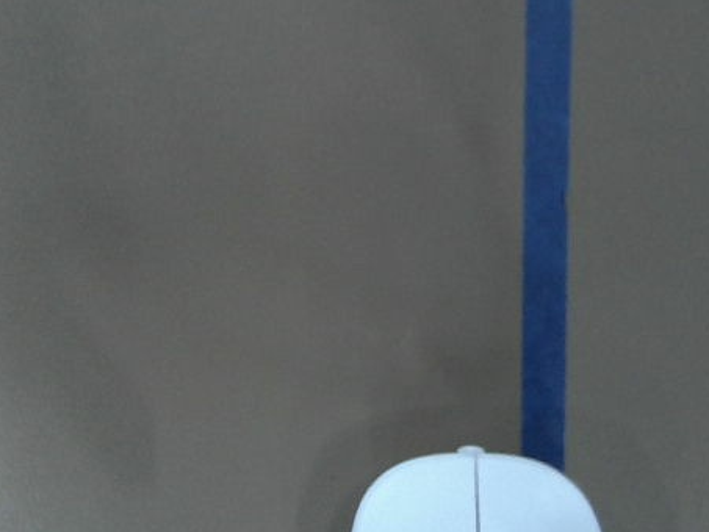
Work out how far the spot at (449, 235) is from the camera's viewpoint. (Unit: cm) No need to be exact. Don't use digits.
Seventeen centimetres.
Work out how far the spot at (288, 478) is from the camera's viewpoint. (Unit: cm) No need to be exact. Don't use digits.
Eighteen centimetres.
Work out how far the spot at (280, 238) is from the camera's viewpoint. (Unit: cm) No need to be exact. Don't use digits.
Seventeen centimetres.
